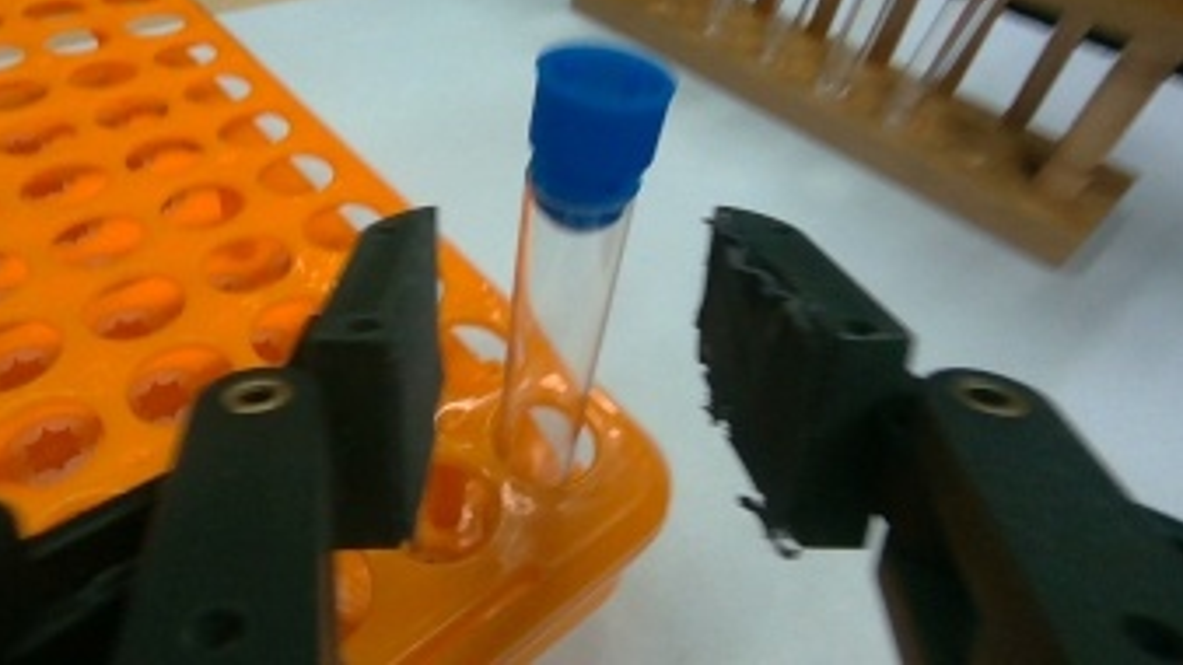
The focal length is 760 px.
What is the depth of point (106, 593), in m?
0.06
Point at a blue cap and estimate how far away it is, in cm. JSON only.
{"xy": [603, 89], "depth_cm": 8.6}
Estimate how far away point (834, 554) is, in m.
0.17
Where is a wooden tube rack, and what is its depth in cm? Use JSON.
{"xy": [1030, 183], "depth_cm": 27.2}
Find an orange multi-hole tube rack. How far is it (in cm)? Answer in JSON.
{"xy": [68, 208], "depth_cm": 16.3}
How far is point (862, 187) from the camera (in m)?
0.29
